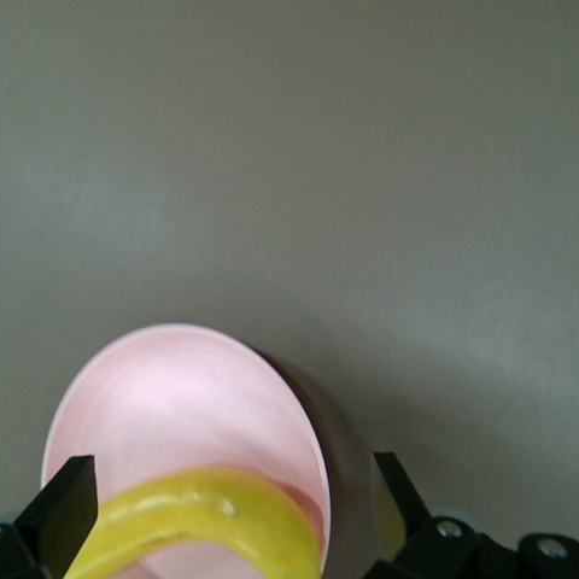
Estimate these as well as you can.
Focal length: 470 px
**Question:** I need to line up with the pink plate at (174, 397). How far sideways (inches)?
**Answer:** 1.8 inches to the left

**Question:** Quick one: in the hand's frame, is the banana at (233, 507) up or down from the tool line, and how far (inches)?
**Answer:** 2.2 inches down

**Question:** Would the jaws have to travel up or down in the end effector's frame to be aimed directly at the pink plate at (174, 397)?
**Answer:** down

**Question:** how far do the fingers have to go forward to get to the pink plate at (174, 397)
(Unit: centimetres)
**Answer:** roughly 13.8 centimetres

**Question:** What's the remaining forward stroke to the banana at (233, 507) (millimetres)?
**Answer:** roughly 63 millimetres

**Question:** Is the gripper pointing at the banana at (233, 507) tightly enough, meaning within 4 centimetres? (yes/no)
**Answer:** no

